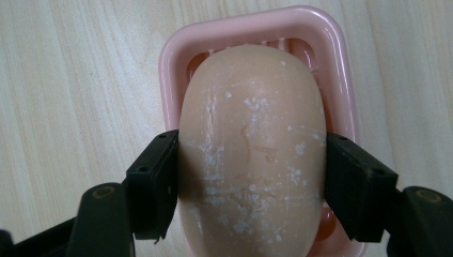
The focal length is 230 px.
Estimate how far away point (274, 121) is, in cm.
7.2
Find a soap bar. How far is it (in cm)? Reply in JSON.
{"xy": [252, 149], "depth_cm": 7.2}
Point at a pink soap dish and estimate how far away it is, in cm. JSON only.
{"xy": [297, 29], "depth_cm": 10.3}
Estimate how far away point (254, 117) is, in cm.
7.2
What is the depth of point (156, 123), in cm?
14.1
